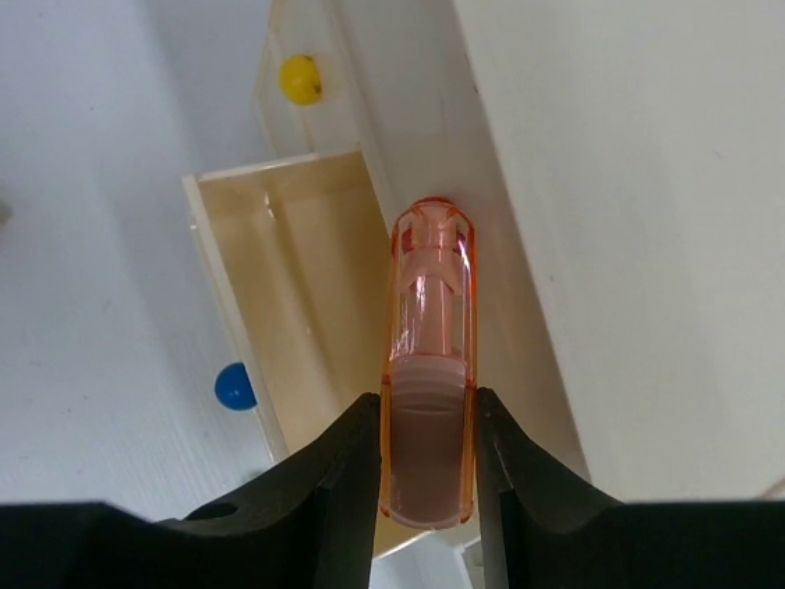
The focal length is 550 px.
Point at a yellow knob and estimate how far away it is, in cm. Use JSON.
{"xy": [299, 76], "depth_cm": 21.9}
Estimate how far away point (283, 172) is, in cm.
19.6
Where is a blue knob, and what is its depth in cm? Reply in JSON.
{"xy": [233, 390], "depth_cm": 21.1}
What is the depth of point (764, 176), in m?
0.163
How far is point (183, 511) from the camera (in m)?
0.313
